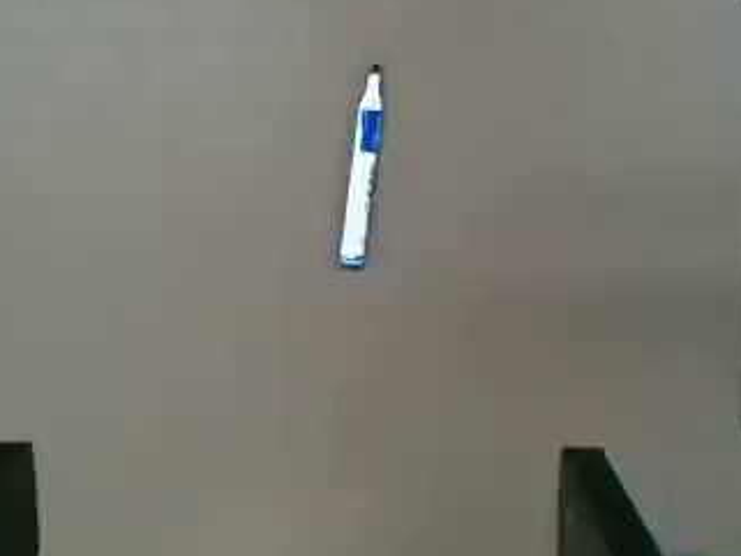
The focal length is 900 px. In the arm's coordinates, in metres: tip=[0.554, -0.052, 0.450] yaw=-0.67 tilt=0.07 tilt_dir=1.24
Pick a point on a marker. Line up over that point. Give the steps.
Marker: pixel (361, 169)
Going straight down, the gripper lands at: (364, 203)
Offset right in the image ≈ -0.002 m
Offset up in the image ≈ 0.023 m
Image right, in the arm's axes = (cos(yaw), sin(yaw)) = (cos(-0.67), sin(-0.67)) = (0.784, -0.621)
Image up, in the arm's axes = (-sin(yaw), cos(yaw)) = (0.621, 0.784)
Move = offset right × image right + offset up × image up = -0.002 × (0.784, -0.621) + 0.023 × (0.621, 0.784) = (0.013, 0.019) m
New position = tip + move = (0.554, -0.052) + (0.013, 0.019) = (0.567, -0.033) m
Length of the move = √(0.013² + 0.019²) = 0.023 m
Lined up before the move (within 0.02 m)? 0.023 ≥ 0.02, so no
